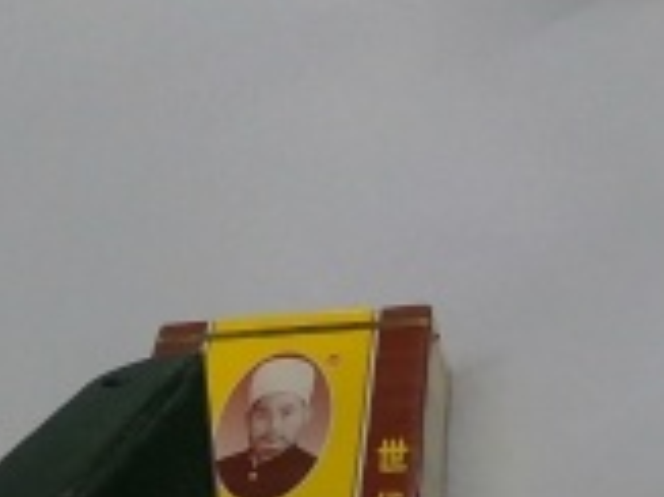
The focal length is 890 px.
How much distance separates the camera from the spot at 572,205?
21.9 centimeters

Please estimate how far the spot at 572,205 lies from the spot at 470,87.
5.9 centimeters

distance camera the spot at 393,401
16.5 centimeters

